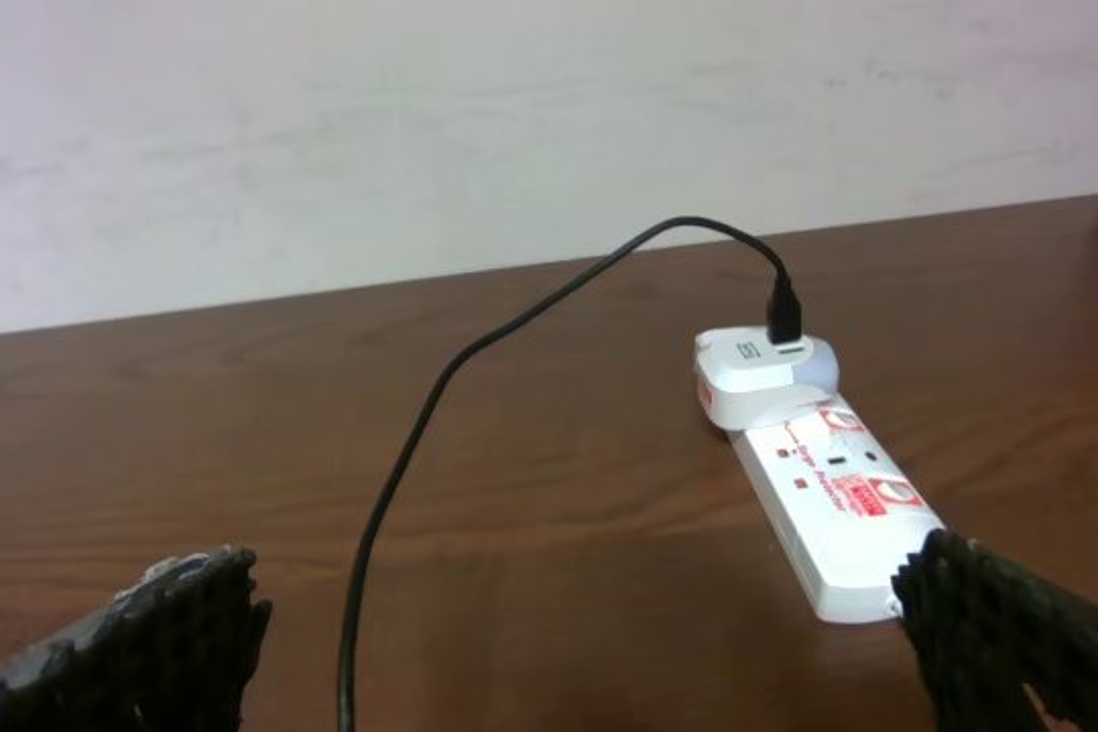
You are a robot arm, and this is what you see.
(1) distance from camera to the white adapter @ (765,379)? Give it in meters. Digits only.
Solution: 0.346
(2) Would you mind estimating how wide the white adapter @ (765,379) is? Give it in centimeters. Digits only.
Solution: 7.2
